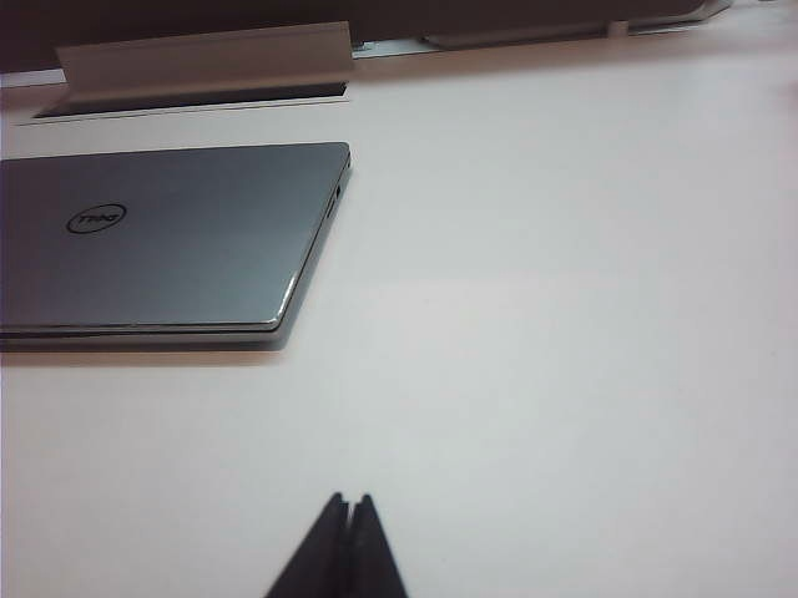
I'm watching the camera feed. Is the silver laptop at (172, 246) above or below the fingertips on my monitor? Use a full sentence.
In the picture, the silver laptop at (172, 246) is above the fingertips.
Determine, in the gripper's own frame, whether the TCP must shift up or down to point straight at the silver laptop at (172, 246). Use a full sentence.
In the end effector's frame, the vertical direction toward the silver laptop at (172, 246) is down.
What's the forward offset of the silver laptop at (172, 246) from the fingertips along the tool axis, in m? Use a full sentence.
Measured along the approach axis, the fingertips are short of the silver laptop at (172, 246) by 0.258 m.
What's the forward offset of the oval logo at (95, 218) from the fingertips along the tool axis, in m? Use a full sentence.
Measured along the approach axis, the fingertips are short of the oval logo at (95, 218) by 0.302 m.
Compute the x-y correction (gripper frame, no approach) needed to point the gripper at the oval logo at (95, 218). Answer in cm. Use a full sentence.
The sideways and vertical offset from the gripper's axis to the oval logo at (95, 218) is 21.5 cm to the left and 8.0 cm down.
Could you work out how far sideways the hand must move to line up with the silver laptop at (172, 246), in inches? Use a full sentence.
The arm's lateral step to align the jaws with the silver laptop at (172, 246) is 5.7 in to the left.
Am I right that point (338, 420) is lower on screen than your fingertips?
No.
